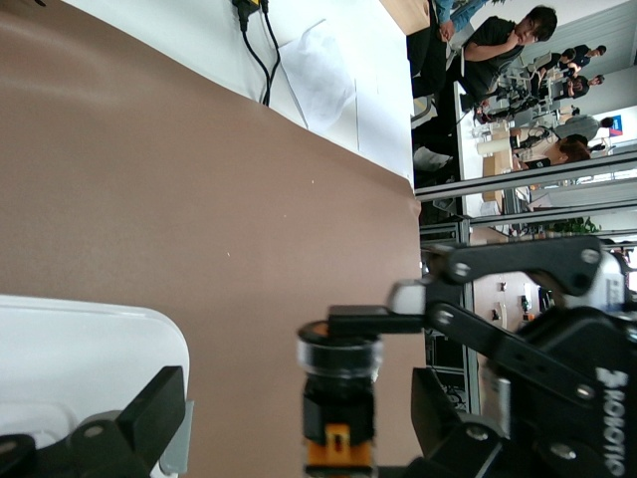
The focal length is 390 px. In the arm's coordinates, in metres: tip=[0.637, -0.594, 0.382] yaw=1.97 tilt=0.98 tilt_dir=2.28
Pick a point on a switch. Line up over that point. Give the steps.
Switch: pixel (336, 397)
Spot straight below the gripper: (64, 356)
Offset right in the image ≈ 0.054 m
Offset up in the image ≈ -0.015 m
Image right, in the arm's axes = (cos(yaw), sin(yaw)) = (cos(1.97), sin(1.97)) = (-0.389, 0.921)
Image up, in the arm's axes = (-sin(yaw), cos(yaw)) = (-0.921, -0.389)
Move = offset right * image right + offset up * image up = 0.054 * (-0.389, 0.921) + (-0.015) * (-0.921, -0.389) = (-0.007, 0.056) m
Target = tip + move = (0.637, -0.594) + (-0.007, 0.056) = (0.630, -0.538) m
Distance to move = sqrt((-0.007)^2 + 0.056^2) = 0.056 m
Lined up before the move (within 0.02 m)? 0.056 >= 0.02, so no
